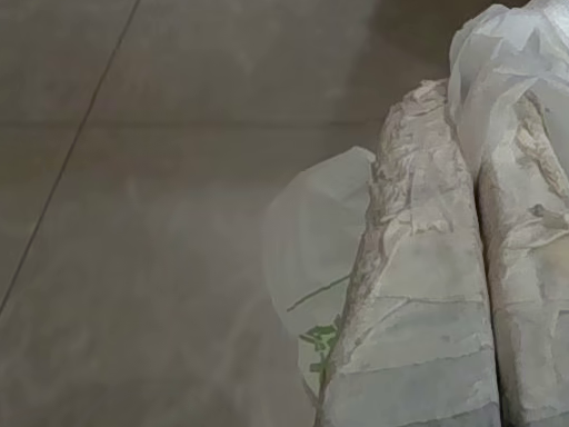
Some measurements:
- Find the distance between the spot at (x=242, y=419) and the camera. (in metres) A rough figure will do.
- 0.79 metres from the camera.
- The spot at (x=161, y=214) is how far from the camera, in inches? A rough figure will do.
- Roughly 38 inches.
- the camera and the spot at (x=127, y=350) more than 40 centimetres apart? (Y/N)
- Y
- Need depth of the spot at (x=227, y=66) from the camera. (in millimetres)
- I'd estimate 1124 millimetres.
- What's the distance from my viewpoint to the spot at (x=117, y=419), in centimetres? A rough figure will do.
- 82 centimetres, roughly.
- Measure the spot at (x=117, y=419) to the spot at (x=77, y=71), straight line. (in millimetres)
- Around 578 millimetres.
